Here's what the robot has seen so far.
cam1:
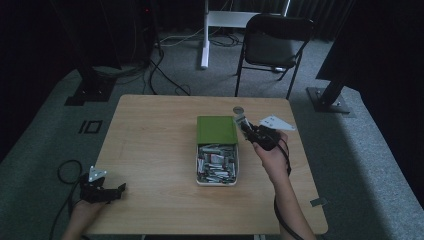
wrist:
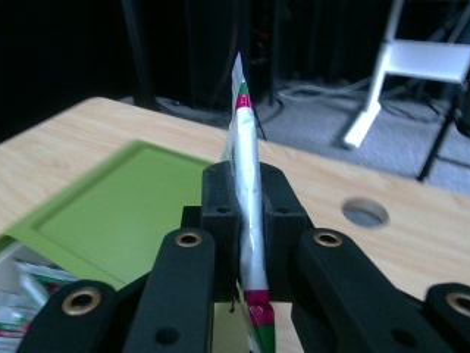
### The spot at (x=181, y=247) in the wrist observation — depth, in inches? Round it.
3 inches

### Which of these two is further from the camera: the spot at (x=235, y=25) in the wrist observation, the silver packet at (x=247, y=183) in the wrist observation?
the spot at (x=235, y=25) in the wrist observation

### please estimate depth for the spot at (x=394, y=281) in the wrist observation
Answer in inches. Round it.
12 inches

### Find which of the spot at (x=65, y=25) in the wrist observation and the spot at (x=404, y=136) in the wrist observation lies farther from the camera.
the spot at (x=404, y=136) in the wrist observation

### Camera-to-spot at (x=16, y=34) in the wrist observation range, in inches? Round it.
35 inches

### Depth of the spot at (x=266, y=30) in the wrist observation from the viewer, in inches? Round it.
63 inches

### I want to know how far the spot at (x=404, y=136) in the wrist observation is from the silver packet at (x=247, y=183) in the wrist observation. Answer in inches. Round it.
69 inches

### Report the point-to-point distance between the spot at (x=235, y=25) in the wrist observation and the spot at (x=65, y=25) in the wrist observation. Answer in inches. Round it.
28 inches

